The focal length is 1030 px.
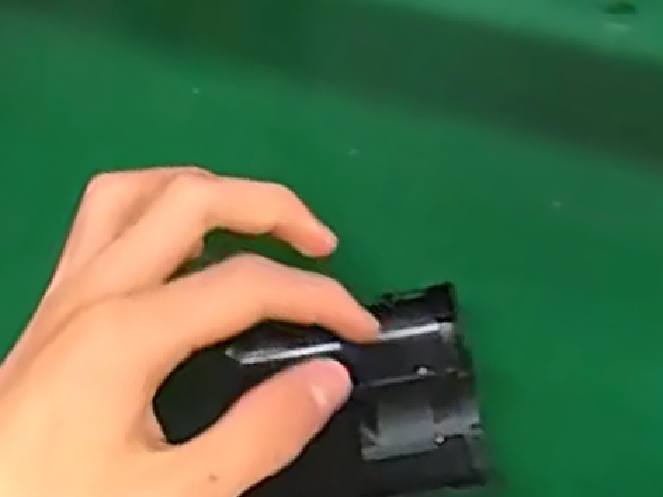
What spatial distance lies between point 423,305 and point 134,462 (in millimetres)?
110

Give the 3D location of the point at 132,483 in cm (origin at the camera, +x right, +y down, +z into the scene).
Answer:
(-5.2, 6.1, 27.3)

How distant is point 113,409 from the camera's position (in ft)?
0.896

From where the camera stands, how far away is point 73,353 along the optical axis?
273mm

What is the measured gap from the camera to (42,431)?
271 mm

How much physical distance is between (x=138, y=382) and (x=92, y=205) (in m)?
0.068

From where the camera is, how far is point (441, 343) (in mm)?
342

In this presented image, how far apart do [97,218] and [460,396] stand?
4.93 inches

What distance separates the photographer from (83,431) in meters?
0.272

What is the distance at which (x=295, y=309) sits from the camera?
11.80 inches

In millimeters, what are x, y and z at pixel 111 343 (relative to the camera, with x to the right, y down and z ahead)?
(-58, 25, 273)

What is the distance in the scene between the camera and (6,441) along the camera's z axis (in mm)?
271

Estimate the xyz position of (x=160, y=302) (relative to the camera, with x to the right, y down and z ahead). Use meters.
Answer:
(-0.046, 0.015, 0.282)

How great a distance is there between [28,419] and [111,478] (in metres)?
0.026

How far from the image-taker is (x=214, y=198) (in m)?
0.310

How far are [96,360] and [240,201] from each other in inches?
2.76

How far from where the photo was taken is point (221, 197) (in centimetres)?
31.1
